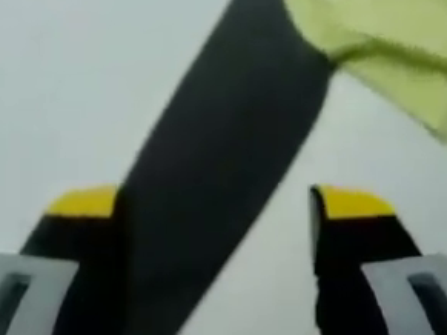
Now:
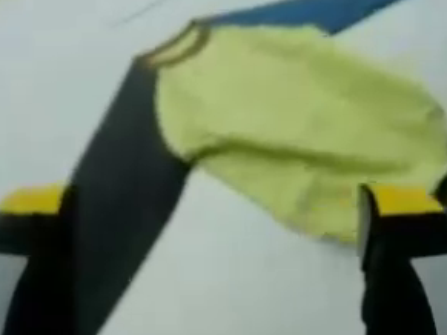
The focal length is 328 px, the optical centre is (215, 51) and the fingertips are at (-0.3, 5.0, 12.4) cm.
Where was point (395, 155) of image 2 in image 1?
out of view
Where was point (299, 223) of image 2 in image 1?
[446, 135]
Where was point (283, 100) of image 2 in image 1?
[417, 16]
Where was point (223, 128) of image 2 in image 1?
[367, 30]
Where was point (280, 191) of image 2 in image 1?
[427, 101]
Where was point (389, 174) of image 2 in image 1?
out of view
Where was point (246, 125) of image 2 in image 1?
[389, 31]
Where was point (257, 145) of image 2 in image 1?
[404, 52]
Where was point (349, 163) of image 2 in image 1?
out of view
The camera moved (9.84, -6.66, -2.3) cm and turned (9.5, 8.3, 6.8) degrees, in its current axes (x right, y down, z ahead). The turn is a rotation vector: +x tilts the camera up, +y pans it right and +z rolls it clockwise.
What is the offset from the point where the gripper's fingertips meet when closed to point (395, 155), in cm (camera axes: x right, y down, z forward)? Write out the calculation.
Match in image 1: out of view, so can't triangulate
Estimated depth ~ 27.9 cm
Right of the camera ~ 17.9 cm
Down from the camera ~ 10.5 cm
From the fingertips = (right, down, depth) - fingertips = (17.9, 10.5, 27.9) - (-0.3, 5.0, 12.4) = (18.2, 5.5, 15.5) cm
Would the fingertips close on that exact spot? no
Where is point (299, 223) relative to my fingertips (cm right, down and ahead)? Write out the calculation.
Match in image 1: (446, 135)
Lens distortion: too large to triangulate
Estimated depth ~ 25.8 cm
Right of the camera ~ 7.5 cm
Down from the camera ~ 15.4 cm
From the fingertips = (right, down, depth) - fingertips = (7.5, 15.4, 25.8) - (-0.3, 5.0, 12.4) = (7.8, 10.4, 13.4) cm
Would the fingertips close on that exact spot? no
